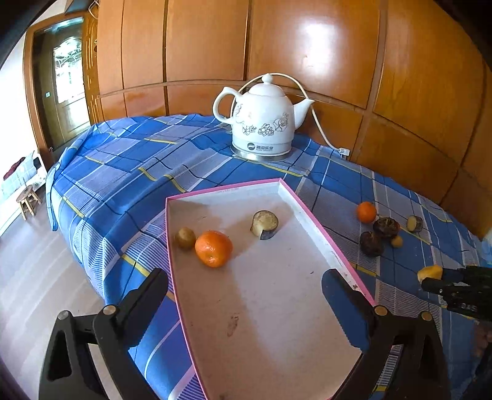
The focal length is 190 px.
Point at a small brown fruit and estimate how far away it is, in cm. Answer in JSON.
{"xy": [185, 238], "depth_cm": 22.0}
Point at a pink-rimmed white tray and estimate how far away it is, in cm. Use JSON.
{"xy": [307, 212], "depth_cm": 25.6}
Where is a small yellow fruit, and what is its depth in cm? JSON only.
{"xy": [397, 241], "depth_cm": 25.1}
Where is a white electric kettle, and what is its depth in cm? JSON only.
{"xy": [261, 123], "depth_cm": 36.2}
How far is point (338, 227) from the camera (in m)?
0.281
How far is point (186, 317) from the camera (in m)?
0.168
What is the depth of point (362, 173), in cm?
43.2
